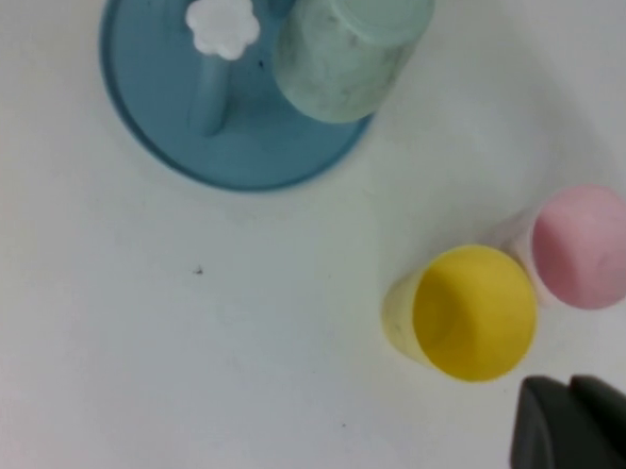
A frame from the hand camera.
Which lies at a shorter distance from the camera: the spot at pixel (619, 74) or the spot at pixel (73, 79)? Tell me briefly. The spot at pixel (73, 79), it seems.
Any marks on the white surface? Yes, there is a small dark speck on it, left of the yellow cup, along with a few fainter ones.
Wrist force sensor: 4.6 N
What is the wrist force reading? 4.6 N
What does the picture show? It shows a view from above of colourful cups and a round blue plate or tray on a white surface.
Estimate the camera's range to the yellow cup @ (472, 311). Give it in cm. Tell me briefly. Roughly 41.7 centimeters.
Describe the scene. A white surface holds a yellow cup and a pink cup side by side on the right. At the top, a round blue plate or tray carries a pale green cup-like object and a small item with a white, flower-shaped end. A dark object, probably part of the gripper, shows in the bottom right corner.
